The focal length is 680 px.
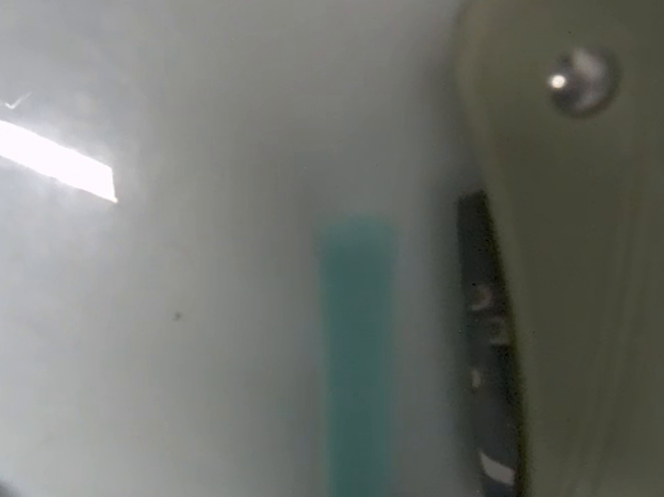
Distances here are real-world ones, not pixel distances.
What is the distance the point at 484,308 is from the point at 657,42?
0.094ft

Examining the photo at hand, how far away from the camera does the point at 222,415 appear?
3.04 inches

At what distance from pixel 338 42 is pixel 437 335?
31 mm

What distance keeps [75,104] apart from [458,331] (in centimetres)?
4.3

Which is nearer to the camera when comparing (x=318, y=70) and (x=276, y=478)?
(x=318, y=70)

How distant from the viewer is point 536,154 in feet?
0.198

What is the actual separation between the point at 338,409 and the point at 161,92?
1.43 inches

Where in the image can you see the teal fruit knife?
(355, 345)

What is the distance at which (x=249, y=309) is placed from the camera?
0.071 m

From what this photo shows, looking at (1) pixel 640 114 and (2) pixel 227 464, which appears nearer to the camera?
(1) pixel 640 114

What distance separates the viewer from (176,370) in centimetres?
7.4

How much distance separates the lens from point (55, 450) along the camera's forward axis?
7.9 centimetres

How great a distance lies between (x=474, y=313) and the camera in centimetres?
7.0

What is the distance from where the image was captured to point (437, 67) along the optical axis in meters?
0.059

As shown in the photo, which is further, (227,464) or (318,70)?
(227,464)

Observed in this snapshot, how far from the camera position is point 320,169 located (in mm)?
64

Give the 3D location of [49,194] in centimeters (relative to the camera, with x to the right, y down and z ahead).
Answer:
(-2.6, -0.5, 6.5)

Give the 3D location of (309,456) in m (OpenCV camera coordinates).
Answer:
(-0.002, 0.022, 0.081)
